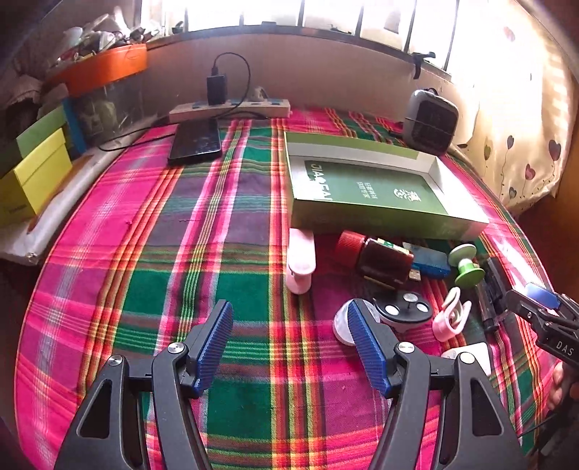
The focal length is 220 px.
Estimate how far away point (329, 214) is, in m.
0.17
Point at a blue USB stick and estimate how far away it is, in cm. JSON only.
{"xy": [431, 266], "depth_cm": 16.1}
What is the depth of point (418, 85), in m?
0.41
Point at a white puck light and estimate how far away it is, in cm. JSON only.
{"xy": [342, 325], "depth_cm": 12.6}
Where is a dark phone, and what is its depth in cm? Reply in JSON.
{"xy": [195, 145], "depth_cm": 27.0}
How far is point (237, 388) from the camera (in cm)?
10.7
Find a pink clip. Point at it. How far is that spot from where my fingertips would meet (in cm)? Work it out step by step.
Where the fingertips would meet: at (288, 303), depth: about 13.1 cm
Pink clip: at (301, 260), depth: about 14.3 cm
Forward = object depth - fingertip depth = 14.3 - 13.1 = 1.2 cm
Right of the fingertips: about 0.8 cm
Down from the fingertips: about -2.5 cm
Straight-line distance = sqrt(forward^2 + right^2 + down^2) = sqrt(1.2^2 + 0.8^2 + (-2.5)^2) = 2.9 cm
